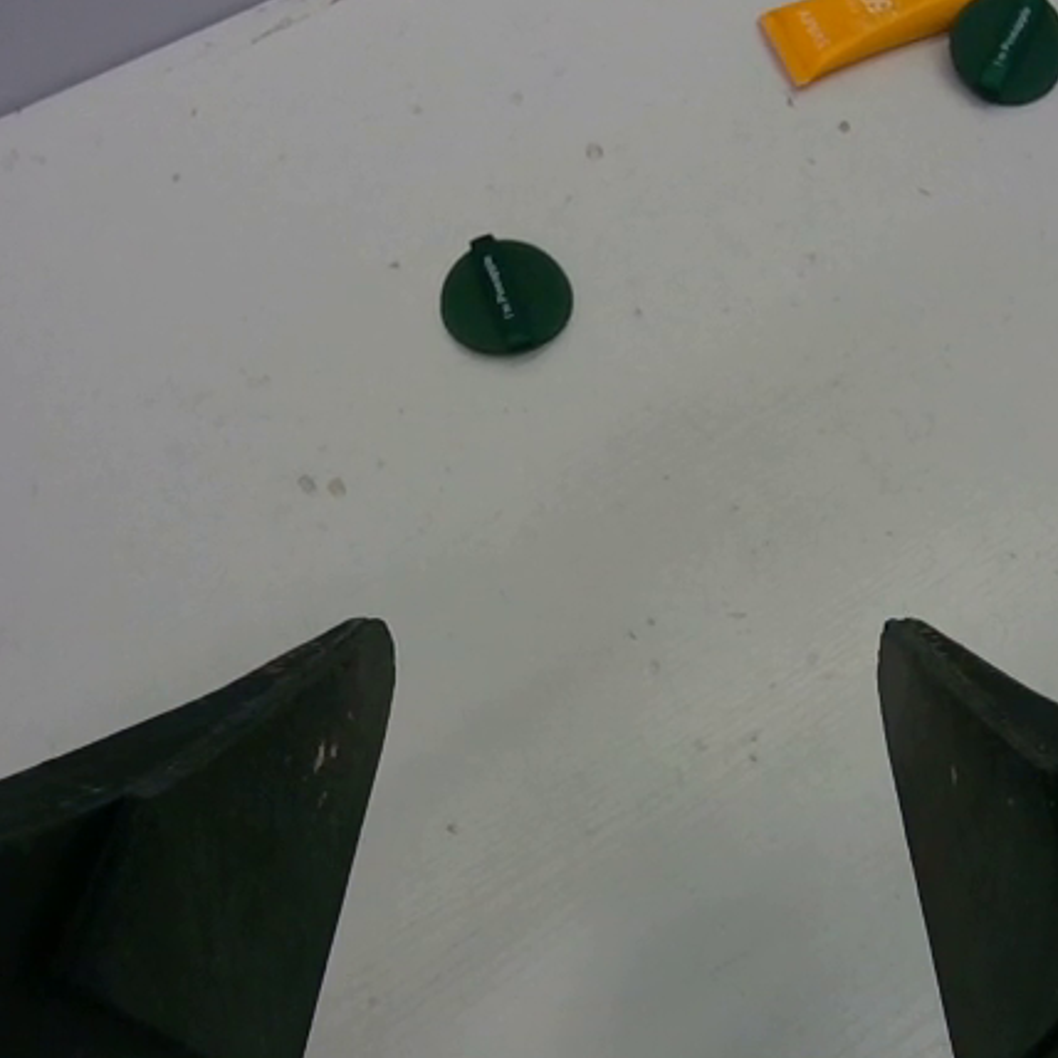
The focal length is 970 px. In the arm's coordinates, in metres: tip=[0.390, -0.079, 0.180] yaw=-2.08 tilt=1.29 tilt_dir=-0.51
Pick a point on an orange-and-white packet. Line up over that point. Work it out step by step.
Orange-and-white packet: at (913, 1)
Spot straight below the gripper: (664, 801)
Gap right in the image ≈ 0.110 m
Gap up in the image ≈ 0.333 m
Image right, in the arm's axes = (cos(yaw), sin(yaw)) = (cos(-2.08), sin(-2.08)) = (-0.487, -0.873)
Image up, in the arm's axes = (-sin(yaw), cos(yaw)) = (0.873, -0.487)
Move = gap right * image right + gap up * image up = 0.110 * (-0.487, -0.873) + 0.333 * (0.873, -0.487) = (0.237, -0.258) m
New position = tip + move = (0.390, -0.079) + (0.237, -0.258) = (0.627, -0.337) m
Distance to move = sqrt(0.237^2 + (-0.258)^2) = 0.350 m
Lined up before moving (within 0.02 m)? 0.350 >= 0.02, so no
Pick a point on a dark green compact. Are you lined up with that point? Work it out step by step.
Dark green compact: at (505, 292)
Spot straight below the gripper: (664, 801)
Gap right in the image ≈ -0.061 m
Gap up in the image ≈ 0.188 m
Image right, in the arm's axes = (cos(yaw), sin(yaw)) = (cos(-2.08), sin(-2.08)) = (-0.487, -0.873)
Image up, in the arm's axes = (-sin(yaw), cos(yaw)) = (0.873, -0.487)
Move = gap right * image right + gap up * image up = -0.061 * (-0.487, -0.873) + 0.188 * (0.873, -0.487) = (0.194, -0.038) m
New position = tip + move = (0.390, -0.079) + (0.194, -0.038) = (0.584, -0.117) m
Distance to move = sqrt(0.194^2 + (-0.038)^2) = 0.198 m
Lined up (within 0.02 m)? 0.198 >= 0.02, so no
